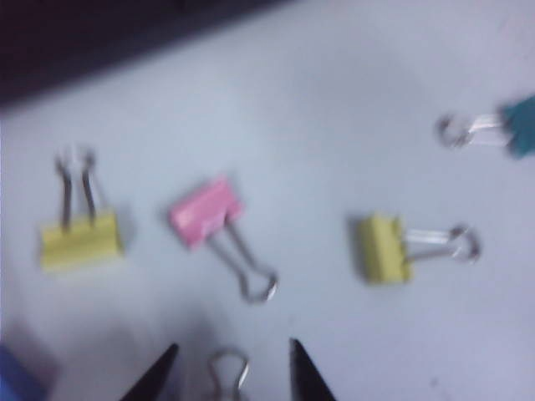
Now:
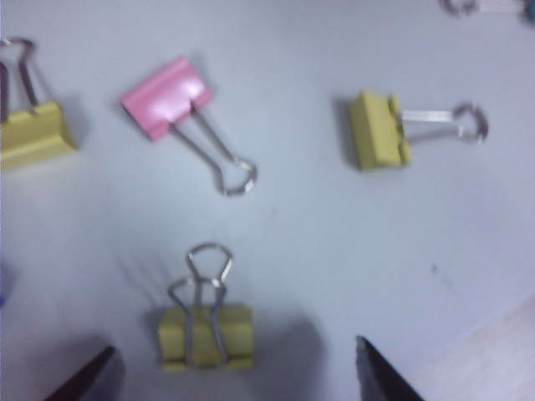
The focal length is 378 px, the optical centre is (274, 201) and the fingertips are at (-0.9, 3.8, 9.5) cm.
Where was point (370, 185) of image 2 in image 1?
[376, 298]
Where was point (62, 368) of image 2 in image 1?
out of view
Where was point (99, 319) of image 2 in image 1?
out of view
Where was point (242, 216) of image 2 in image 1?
[261, 322]
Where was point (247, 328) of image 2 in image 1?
out of view
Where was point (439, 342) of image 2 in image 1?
out of view
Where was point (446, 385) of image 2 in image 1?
out of view
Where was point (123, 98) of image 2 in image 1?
[170, 212]
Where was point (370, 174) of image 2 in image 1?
[377, 287]
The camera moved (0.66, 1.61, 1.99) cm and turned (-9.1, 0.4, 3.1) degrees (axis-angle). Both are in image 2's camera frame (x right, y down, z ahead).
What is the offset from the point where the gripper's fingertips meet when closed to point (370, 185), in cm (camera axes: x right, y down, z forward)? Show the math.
Same point in image 1: (376, 298)
Lens distortion: small
Corrected for the turn = (376, 298) rotated by (9.1, -0.4, -3.1) degrees = (374, 231)
Parallax in y = 231 - 185 = 46 px
Pixels from centre = 231 - 201 = 30 px
Depth = (focal length × move down - pixels from centre × move ahead) / parallax = (378 × 1.61 - 30 × 1.99) / 46 = (608.58 - 59.7) / 46 = 548.88 / 46 = 11.9 cm
Right of the camera = (x - centre x) × depth / focal length = (370 - 274) × 11.9 / 378 = 3.0 cm
Down from the camera = (y - centre y) × depth / focal length = (185 - 201) × 11.9 / 378 = -0.5 cm
Offset = (right, down, depth) - fingertips = (3.0, -0.5, 11.9) - (-0.9, 3.8, 9.5) = (3.9, -4.3, 2.4) cm
If I closed now, would that point be between the fingertips? no
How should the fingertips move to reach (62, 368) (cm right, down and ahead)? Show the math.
Same point in image 1: out of view, so can't triangulate
Estimated depth ≈ 10.6 cm
Right of the camera = (x - centre x) × depth / focal length = (62 - 274) × 10.6 / 378 = -5.9 cm
Down from the camera = (y - centre y) × depth / focal length = (368 - 201) × 10.6 / 378 = 4.7 cm
Offset = (right, down, depth) - fingertips = (-5.9, 4.7, 10.6) - (-0.9, 3.8, 9.5) = (-5.0, 0.9, 1.1) cm
If I closed now, would that point be between the fingertips? maybe
